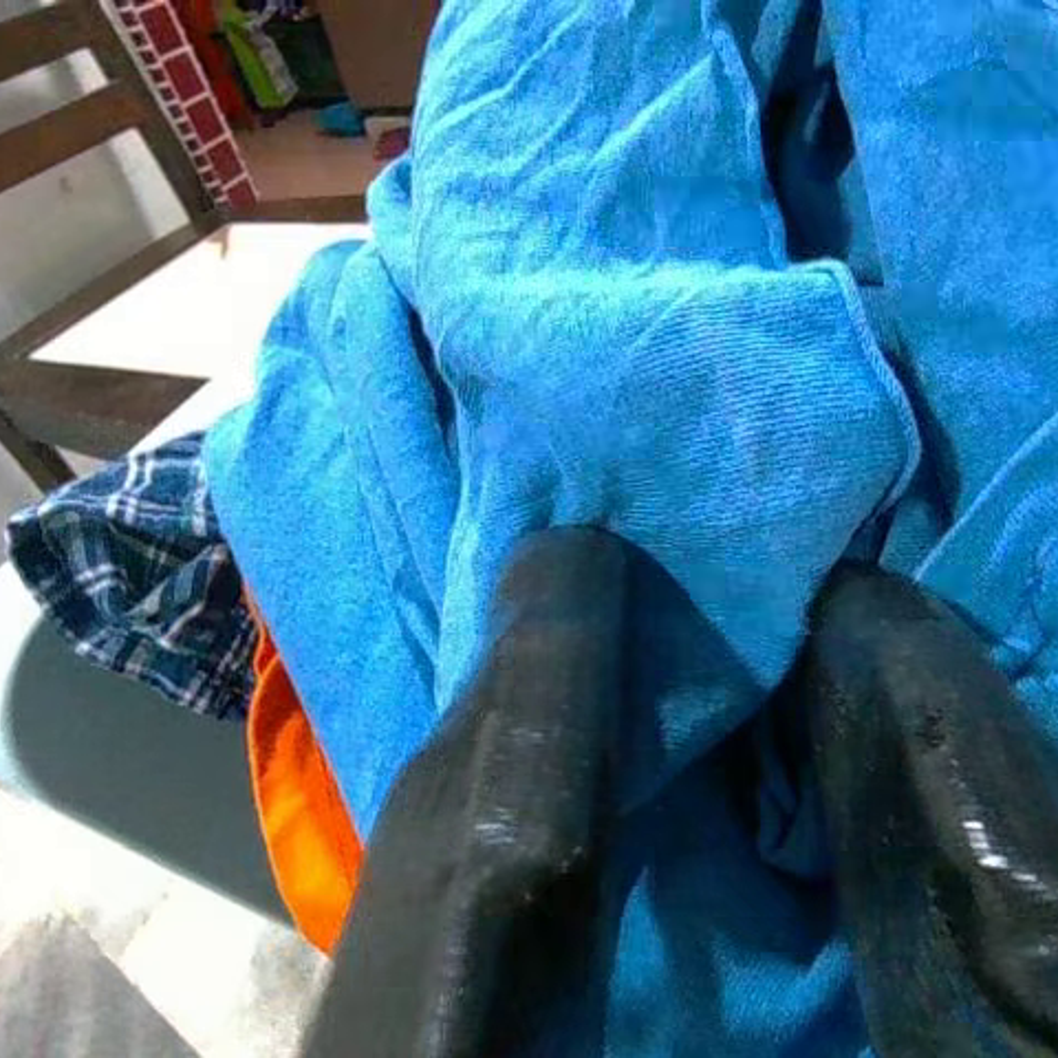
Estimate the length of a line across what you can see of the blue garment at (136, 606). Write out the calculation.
Actual size ≈ 4.8 cm
Endpoints: (98, 469), (160, 690)
Size in the image = sqrt((160 - 98)^2 + (690 - 469)^2) = 230 px
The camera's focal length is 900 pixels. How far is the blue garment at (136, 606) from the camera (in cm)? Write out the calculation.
Distance from the camera = focal length * actual size / size in the image = 900 * 4.8 / 230 = 18.8 cm
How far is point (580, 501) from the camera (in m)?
0.096
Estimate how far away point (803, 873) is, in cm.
9.7
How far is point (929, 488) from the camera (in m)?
0.094
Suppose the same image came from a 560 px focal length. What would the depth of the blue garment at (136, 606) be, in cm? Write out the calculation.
Distance from the camera = focal length * actual size / size in the image = 560 * 4.8 / 230 = 11.7 cm
